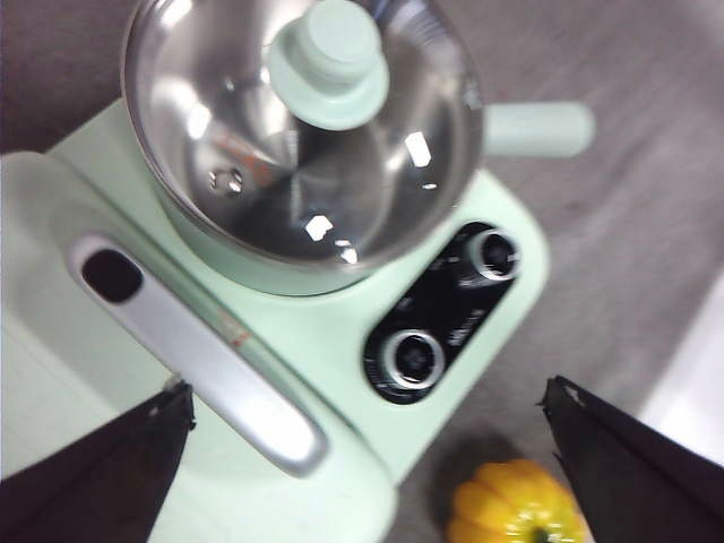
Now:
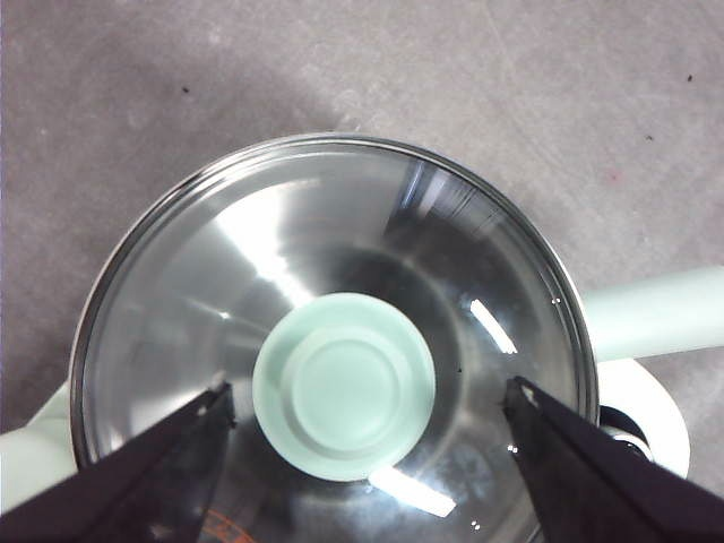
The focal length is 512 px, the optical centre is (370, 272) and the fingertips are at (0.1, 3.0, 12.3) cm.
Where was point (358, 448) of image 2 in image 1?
[349, 61]
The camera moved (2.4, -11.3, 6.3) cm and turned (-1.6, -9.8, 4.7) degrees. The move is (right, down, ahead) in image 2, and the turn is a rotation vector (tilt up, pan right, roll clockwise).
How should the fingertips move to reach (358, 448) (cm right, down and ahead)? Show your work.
In image 1: (349, 61)
Lens distortion: small
Corrected for the turn = (349, 61) rotated by (1.6, 9.8, -4.7) degrees = (419, 42)
Parallax in y = 42 − 448 = -406 px
Pixels from centre = 42 − 272 = -230 px
Depth = (focal length × move down − pixels from centre × move ahead) / parallax = (512 × (-11.3) − (-230) × 6.3) / (-406) = (-5785.6 − (-1449)) / (-406) = -4336.6 / (-406) = 10.7 cm
Right of the camera = (x − centre x) × depth / focal length = (358 − 370) × 10.7 / 512 = -0.3 cm
Down from the camera = (y − centre y) × depth / focal length = (448 − 272) × 10.7 / 512 = 3.7 cm
From the fingertips = (right, down, depth) − fingertips = (-0.3, 3.7, 10.7) − (0.1, 3.0, 12.3) = (-0.4, 0.7, -1.6) cm
Would the fingertips close on that exact spot? yes
